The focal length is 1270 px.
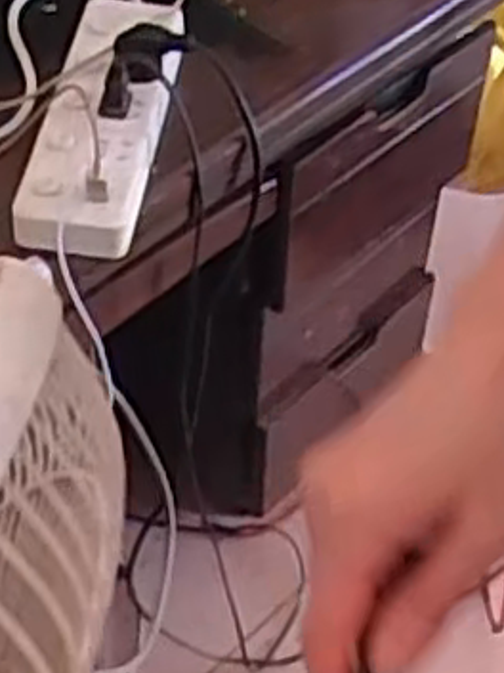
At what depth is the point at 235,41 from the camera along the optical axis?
89.9 cm

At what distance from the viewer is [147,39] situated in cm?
84.0

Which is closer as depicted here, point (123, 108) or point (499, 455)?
point (499, 455)

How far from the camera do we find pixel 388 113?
1.067 meters

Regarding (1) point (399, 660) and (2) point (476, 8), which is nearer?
(1) point (399, 660)

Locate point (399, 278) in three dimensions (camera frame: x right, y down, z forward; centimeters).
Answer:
(16.4, -6.5, 140.6)

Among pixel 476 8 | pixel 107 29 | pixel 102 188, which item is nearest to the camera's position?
pixel 102 188

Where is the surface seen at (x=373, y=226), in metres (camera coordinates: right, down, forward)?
(0.113, -0.103, 1.185)

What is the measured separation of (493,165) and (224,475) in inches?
16.95

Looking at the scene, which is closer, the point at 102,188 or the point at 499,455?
the point at 499,455

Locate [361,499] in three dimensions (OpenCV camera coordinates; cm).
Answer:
(3.2, 4.8, 37.1)

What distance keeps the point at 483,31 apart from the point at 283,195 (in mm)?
239

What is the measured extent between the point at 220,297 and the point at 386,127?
0.203 metres

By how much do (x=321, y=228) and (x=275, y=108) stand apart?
0.810 feet

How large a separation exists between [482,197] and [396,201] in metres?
0.216

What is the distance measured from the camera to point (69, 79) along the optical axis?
82.9cm

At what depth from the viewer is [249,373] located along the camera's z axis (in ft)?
3.990

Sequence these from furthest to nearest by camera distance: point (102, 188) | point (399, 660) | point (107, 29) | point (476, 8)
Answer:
point (476, 8) > point (107, 29) > point (102, 188) > point (399, 660)

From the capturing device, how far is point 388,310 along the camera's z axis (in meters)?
1.424

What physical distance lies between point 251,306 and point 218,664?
459 mm

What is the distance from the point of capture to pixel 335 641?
1.217ft

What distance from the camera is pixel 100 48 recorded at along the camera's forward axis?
0.856 meters

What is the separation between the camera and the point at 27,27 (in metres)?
0.926
